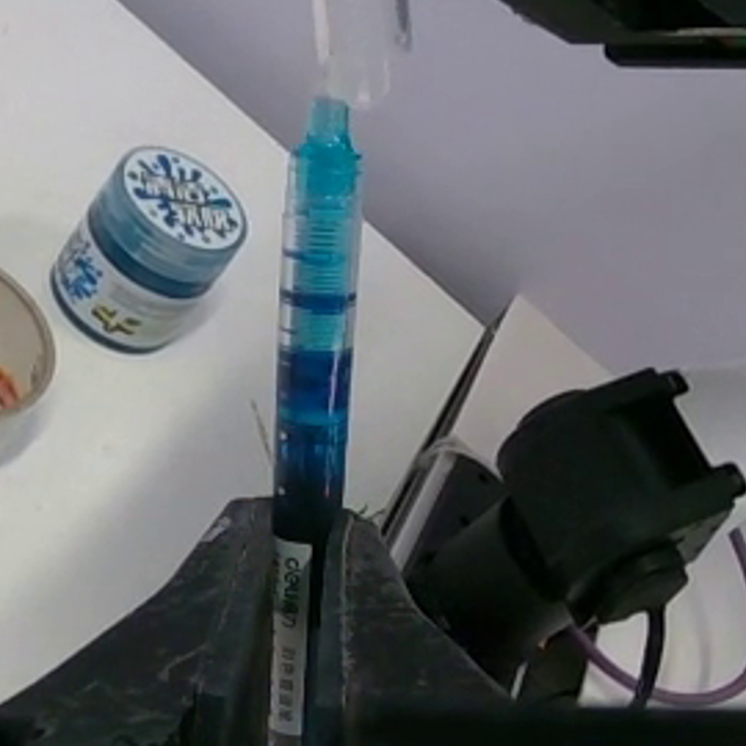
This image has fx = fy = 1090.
What's the grasp width for the round blue-lidded tub at column 164, row 227?
=> 5.9 centimetres
So how long's the round blue-lidded tub at column 164, row 227?
=> 9.1 centimetres
Need the farther of the thin blue pen at column 324, row 214 and the round blue-lidded tub at column 164, row 227 from the camera.
=> The round blue-lidded tub
distance the thin blue pen at column 324, row 214 and the round blue-lidded tub at column 164, row 227
=> 33.3 centimetres
